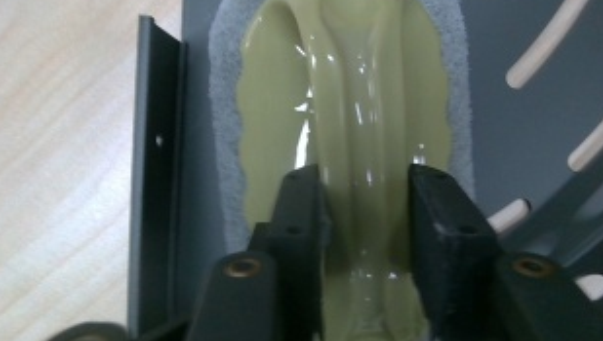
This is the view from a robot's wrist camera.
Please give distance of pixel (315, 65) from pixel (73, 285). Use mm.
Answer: 126mm
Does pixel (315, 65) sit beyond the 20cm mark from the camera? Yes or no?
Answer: No
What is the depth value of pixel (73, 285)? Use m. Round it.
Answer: 0.16m
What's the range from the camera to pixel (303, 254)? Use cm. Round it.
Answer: 7cm
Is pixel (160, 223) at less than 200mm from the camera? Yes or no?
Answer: Yes
